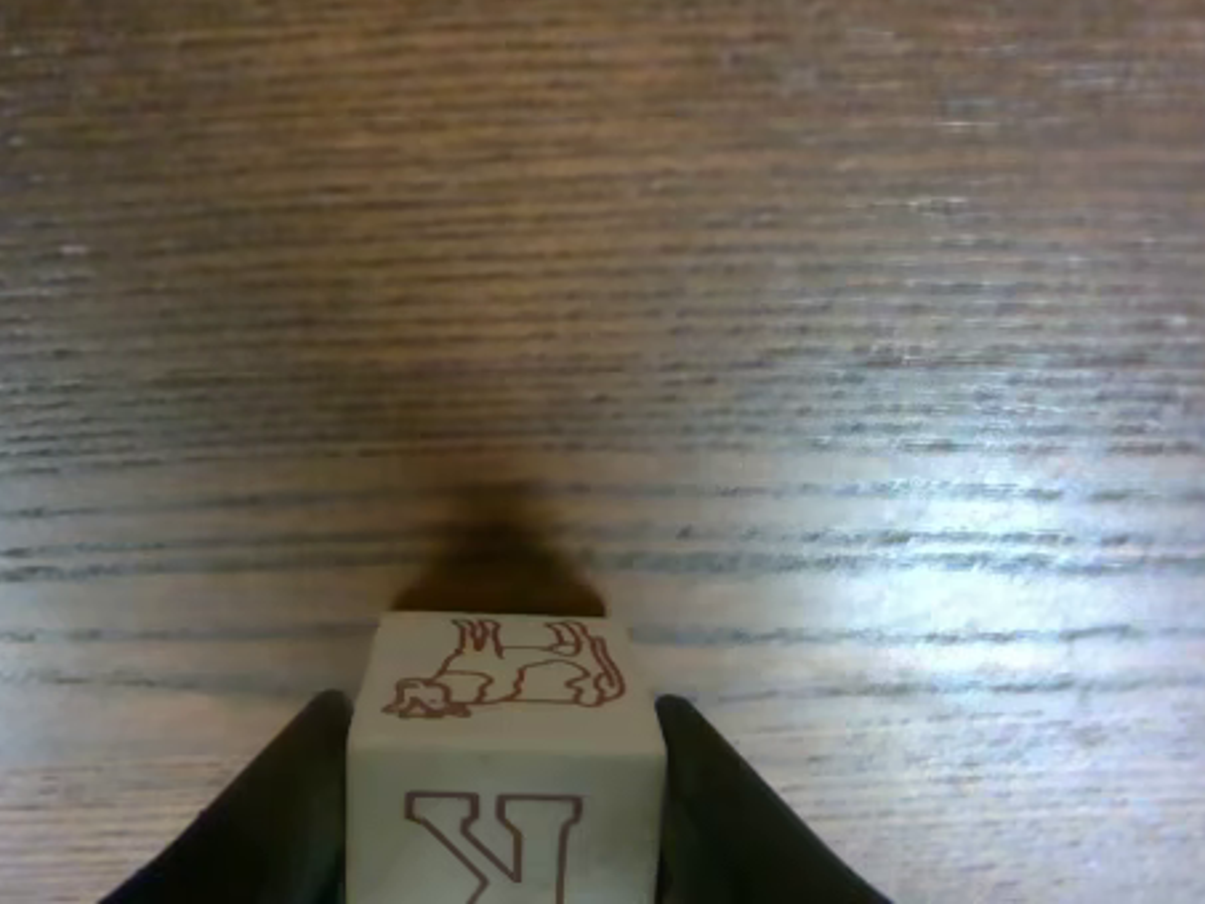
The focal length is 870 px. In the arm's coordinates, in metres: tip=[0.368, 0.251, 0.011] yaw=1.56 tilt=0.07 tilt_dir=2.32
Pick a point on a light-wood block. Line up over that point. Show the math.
Light-wood block: at (506, 798)
Spot straight below the gripper: (495, 739)
Offset right in the picture ≈ 0.001 m
Offset up in the picture ≈ 0.007 m (as if seen from straight overhead; perspective puts the point's pixel below the landing spot)
Picture right, in the arm's axes = (cos(yaw), sin(yaw)) = (cos(1.56), sin(1.56)) = (0.011, 1.000)
Picture up, in the arm's axes = (-sin(yaw), cos(yaw)) = (-1.000, 0.011)
Move = offset right × picture right + offset up × picture up = 0.001 × (0.011, 1.000) + 0.007 × (-1.000, 0.011) = (-0.007, 0.001) m
Goal = tip + move = (0.368, 0.251) + (-0.007, 0.001) = (0.361, 0.252) m
Length of the move = √((-0.007)² + 0.001²) = 0.007 m
Already lined up (within 0.02 m)? 0.007 < 0.02, so yes
